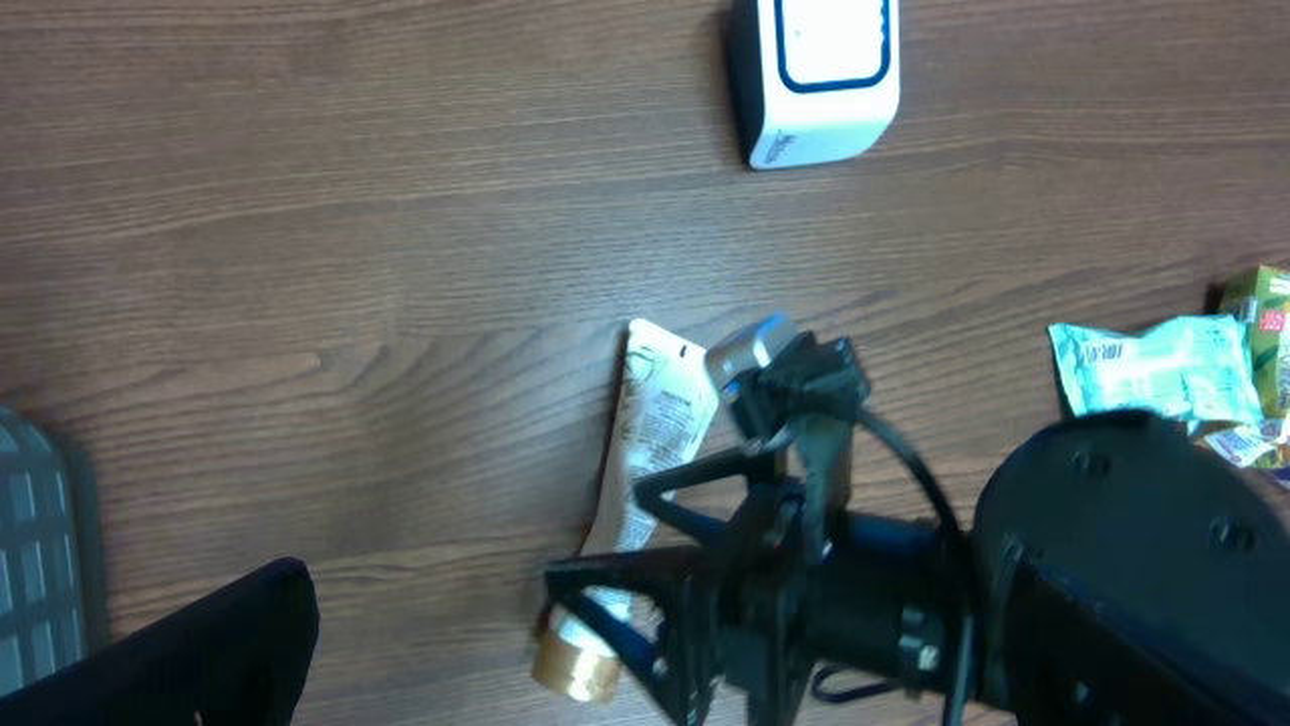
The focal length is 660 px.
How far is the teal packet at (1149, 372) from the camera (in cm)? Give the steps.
True span ≈ 13.5 cm
Edges: (1061, 377), (1250, 368)
Span in the image = sqrt((1250 - 1061)^2 + (377 - 368)^2) = 189 px
Depth = focal length * true span / span in the image = 660 * 13.5 / 189 = 47.1 cm
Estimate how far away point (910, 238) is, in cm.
45.7
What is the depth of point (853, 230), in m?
0.450
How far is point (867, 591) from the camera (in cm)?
21.5
